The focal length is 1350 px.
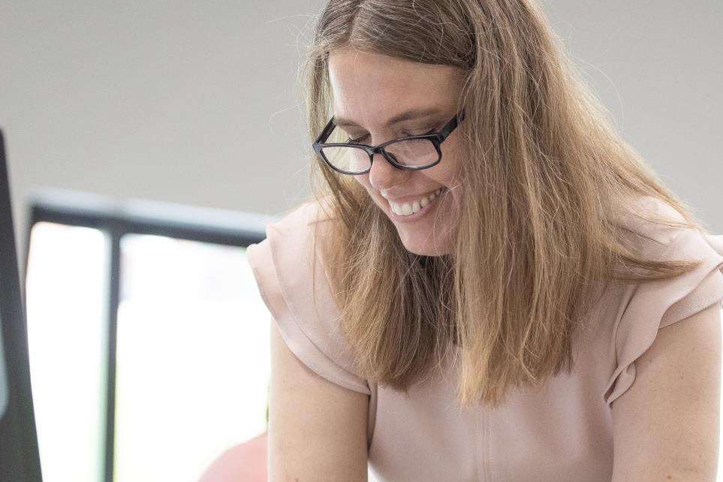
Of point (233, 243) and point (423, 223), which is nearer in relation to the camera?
point (423, 223)

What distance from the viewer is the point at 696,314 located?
1.27m

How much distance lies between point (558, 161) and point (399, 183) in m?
0.16

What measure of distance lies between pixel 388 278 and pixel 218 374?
3412 millimetres

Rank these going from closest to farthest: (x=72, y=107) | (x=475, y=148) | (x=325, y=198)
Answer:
(x=475, y=148) → (x=325, y=198) → (x=72, y=107)

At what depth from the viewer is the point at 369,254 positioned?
4.59 feet

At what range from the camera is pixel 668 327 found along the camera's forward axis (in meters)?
1.26

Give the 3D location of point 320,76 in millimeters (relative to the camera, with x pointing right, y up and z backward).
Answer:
(-42, 171, -1419)

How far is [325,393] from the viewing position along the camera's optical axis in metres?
1.38

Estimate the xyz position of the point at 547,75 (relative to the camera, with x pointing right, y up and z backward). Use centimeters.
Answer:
(18, 16, -130)

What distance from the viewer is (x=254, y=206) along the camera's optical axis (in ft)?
15.2

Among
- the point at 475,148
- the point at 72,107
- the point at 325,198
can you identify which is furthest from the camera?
the point at 72,107

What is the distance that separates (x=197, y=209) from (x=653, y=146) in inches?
78.0

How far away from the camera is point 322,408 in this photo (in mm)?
1373

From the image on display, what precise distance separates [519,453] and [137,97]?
130 inches

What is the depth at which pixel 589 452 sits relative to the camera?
135 centimetres

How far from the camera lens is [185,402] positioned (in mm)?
4652

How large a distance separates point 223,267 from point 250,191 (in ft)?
1.10

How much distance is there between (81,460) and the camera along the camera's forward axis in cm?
447

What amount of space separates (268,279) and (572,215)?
347mm

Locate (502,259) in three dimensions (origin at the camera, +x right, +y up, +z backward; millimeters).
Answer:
(131, -17, -1253)

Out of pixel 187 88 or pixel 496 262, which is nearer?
pixel 496 262

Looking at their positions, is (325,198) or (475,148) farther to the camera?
(325,198)
